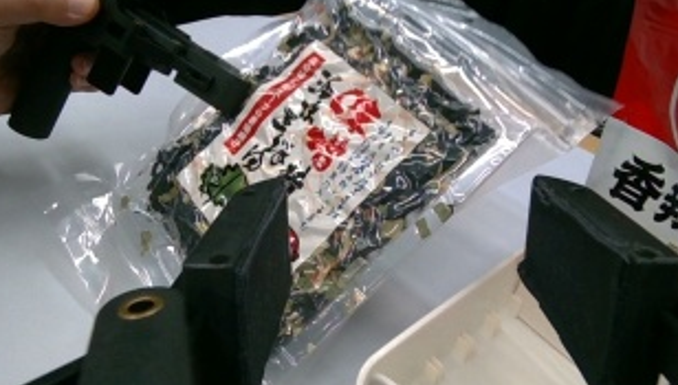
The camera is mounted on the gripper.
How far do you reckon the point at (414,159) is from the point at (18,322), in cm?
23.7 centimetres
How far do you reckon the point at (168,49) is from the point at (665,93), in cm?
26.8 centimetres
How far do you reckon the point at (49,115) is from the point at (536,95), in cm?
29.1 centimetres
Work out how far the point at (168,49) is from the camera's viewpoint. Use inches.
11.0 inches
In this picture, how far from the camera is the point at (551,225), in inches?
3.5 inches
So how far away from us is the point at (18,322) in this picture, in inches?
11.0 inches
